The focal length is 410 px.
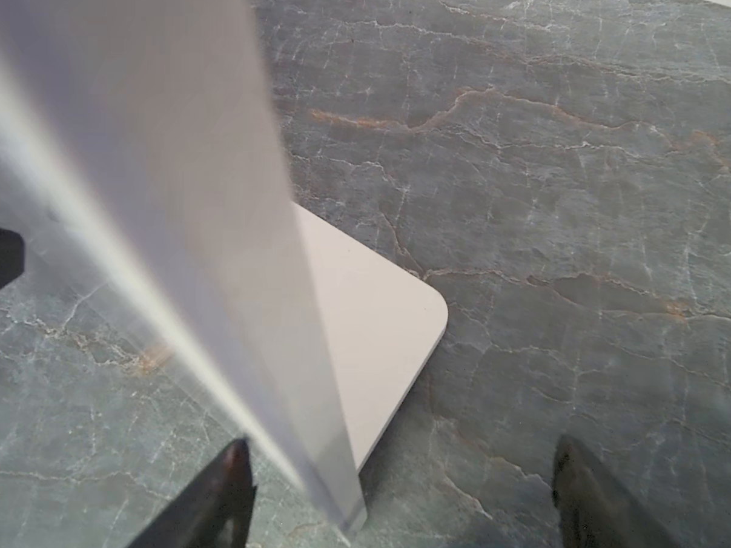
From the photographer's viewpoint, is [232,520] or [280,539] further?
[280,539]

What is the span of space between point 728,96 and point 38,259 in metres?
0.43

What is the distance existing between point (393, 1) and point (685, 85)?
0.674ft

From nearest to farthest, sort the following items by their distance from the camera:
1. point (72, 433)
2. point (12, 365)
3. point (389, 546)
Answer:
point (389, 546)
point (72, 433)
point (12, 365)

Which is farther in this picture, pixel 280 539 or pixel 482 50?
pixel 482 50

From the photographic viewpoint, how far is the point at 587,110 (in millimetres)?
228

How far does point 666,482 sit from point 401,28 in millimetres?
289

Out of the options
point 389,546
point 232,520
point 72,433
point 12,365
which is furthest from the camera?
point 12,365

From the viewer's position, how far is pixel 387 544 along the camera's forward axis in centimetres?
18.1

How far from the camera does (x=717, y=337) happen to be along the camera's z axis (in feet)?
0.58

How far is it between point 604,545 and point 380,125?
228 millimetres

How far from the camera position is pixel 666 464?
0.550 ft

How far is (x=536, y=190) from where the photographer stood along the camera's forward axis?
0.717 feet

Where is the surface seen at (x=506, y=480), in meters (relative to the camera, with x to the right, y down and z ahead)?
(0.062, 0.082, 0.179)

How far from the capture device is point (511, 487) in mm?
178

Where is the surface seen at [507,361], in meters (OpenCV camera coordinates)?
(0.069, 0.038, 0.194)

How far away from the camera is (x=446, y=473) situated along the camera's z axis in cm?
18.5

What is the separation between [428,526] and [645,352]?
0.12 metres

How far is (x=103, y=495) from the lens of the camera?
21.4 cm

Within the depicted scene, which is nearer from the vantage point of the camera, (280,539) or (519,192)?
(280,539)

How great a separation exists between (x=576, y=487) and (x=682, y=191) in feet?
0.63

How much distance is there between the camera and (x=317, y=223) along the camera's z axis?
23.8 centimetres

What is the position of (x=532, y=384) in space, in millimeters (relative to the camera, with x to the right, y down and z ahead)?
(79, 47, 188)
